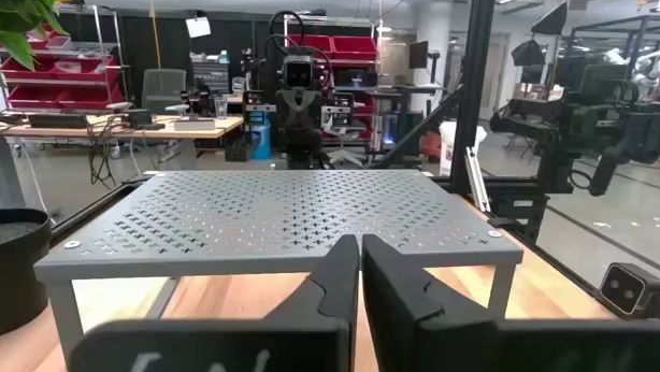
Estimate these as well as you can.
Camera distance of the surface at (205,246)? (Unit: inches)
9.2in.
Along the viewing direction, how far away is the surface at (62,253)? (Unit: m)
0.216m.
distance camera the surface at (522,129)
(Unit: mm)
919mm.
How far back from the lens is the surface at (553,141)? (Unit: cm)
81.1cm.
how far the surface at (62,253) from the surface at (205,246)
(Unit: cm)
8.7cm.
